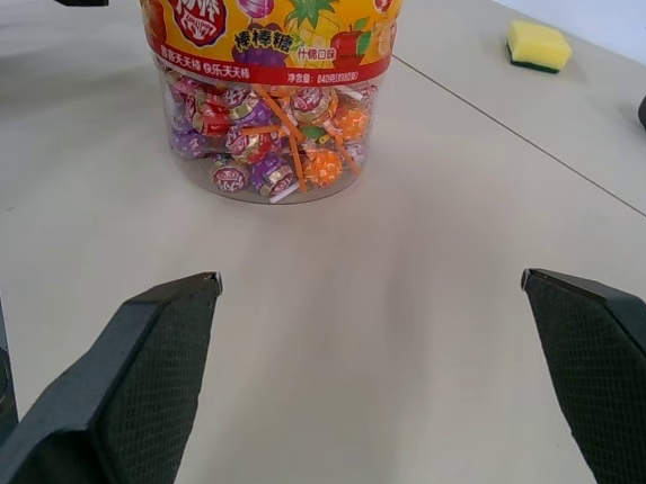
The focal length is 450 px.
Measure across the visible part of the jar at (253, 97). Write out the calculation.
Actual span ≈ 11.2 cm
Endpoints: (164, 97), (375, 97)
Span in the image = 375 − 164 = 211 px
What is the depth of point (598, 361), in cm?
7.3
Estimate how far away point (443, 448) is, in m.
0.165
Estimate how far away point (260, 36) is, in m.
0.192
